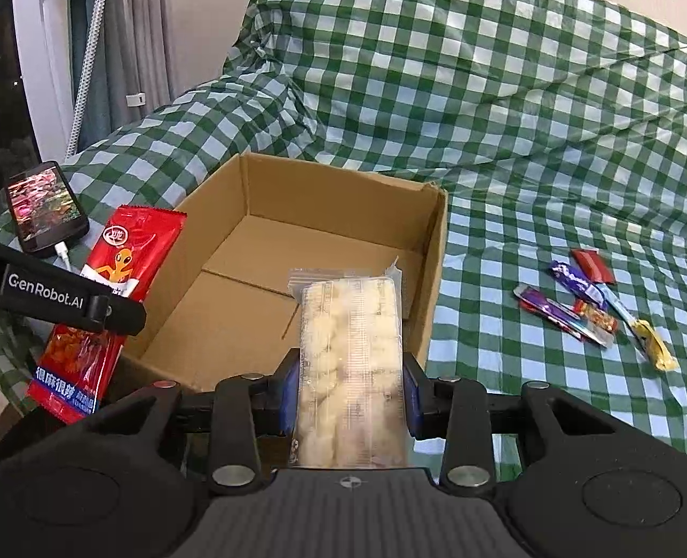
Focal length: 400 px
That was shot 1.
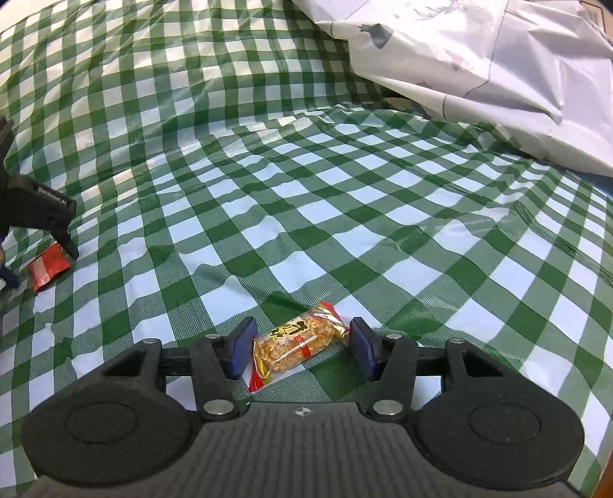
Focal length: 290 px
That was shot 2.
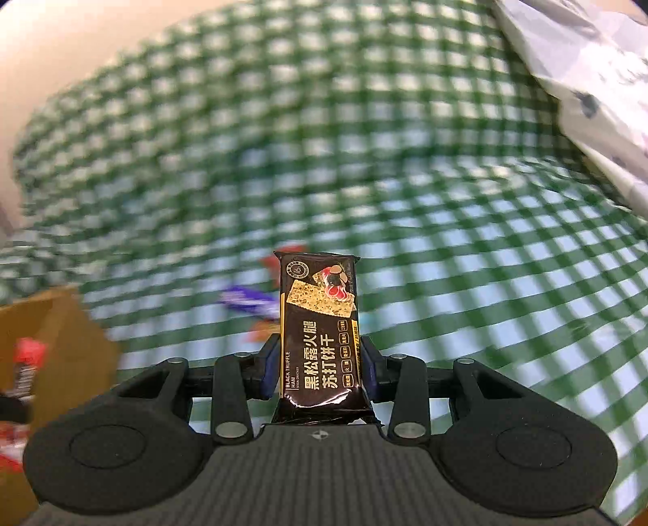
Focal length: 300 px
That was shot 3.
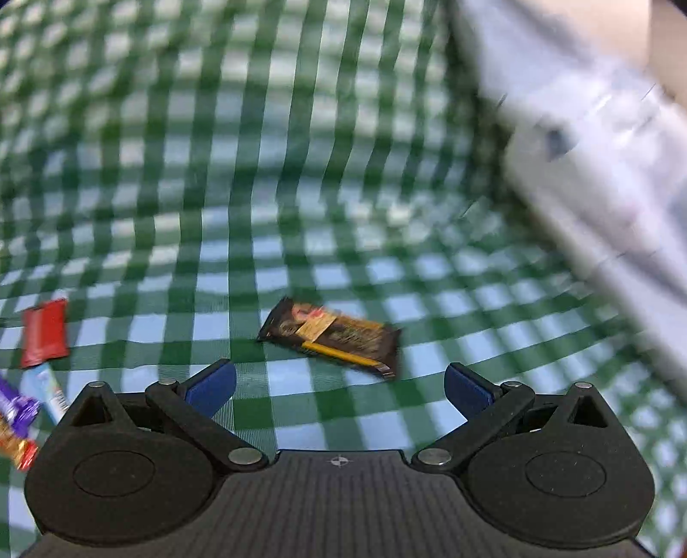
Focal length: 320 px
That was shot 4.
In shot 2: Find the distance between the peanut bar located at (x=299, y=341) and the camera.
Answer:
The distance from the camera to the peanut bar located at (x=299, y=341) is 0.136 metres.
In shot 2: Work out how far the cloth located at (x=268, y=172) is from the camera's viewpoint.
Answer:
Along the camera's viewing axis, the cloth located at (x=268, y=172) is 0.340 metres out.
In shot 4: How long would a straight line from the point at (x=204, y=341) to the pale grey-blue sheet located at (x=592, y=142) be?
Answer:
The segment joining the point at (x=204, y=341) and the pale grey-blue sheet located at (x=592, y=142) has a length of 0.546 metres.
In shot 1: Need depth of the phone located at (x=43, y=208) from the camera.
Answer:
The depth at the phone located at (x=43, y=208) is 0.322 metres.
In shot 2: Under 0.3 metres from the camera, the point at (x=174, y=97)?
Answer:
no
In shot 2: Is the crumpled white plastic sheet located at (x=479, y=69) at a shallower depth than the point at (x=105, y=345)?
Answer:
no
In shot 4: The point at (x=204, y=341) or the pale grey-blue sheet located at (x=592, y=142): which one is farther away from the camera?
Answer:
In terms of distance to the camera, between the point at (x=204, y=341) and the pale grey-blue sheet located at (x=592, y=142) the larger belongs to the pale grey-blue sheet located at (x=592, y=142).
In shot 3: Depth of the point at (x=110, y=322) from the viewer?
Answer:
The photo places the point at (x=110, y=322) at a depth of 0.419 metres.
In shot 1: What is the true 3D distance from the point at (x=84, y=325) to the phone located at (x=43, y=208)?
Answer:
A straight line from the point at (x=84, y=325) to the phone located at (x=43, y=208) would be 0.293 metres long.
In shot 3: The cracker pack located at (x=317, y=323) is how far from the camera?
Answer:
Measured from the camera, the cracker pack located at (x=317, y=323) is 0.142 metres away.
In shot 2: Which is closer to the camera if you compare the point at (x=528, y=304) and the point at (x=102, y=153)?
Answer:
Between the point at (x=528, y=304) and the point at (x=102, y=153), the one more in the foreground is the point at (x=528, y=304).
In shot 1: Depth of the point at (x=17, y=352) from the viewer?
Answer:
From where the picture was taken, the point at (x=17, y=352) is about 0.317 metres away.
